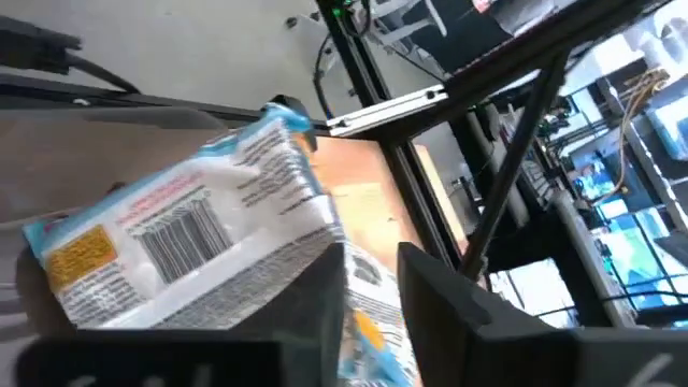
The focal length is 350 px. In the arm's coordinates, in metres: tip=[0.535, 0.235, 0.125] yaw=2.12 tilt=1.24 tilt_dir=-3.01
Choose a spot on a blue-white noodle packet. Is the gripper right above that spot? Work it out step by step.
Blue-white noodle packet: at (184, 242)
Where the gripper would land: (163, 335)
Offset right in the image ≈ -0.029 m, after correcting for the viewing angle (in raw pixels, the point is right of the landing spot)
Offset up in the image ≈ 0.018 m
Image right, in the arm's axes = (cos(yaw), sin(yaw)) = (cos(2.12), sin(2.12)) = (-0.522, 0.853)
Image up, in the arm's axes = (-sin(yaw), cos(yaw)) = (-0.853, -0.522)
Move = offset right · image right + offset up · image up = -0.029 · (-0.522, 0.853) + 0.018 · (-0.853, -0.522) = (0.000, -0.034) m
New position = tip + move = (0.535, 0.235) + (0.000, -0.034) = (0.535, 0.201) m
Distance to move = √(0.000² + (-0.034)²) = 0.034 m
Lined up (within 0.02 m)? 0.034 ≥ 0.02, so no
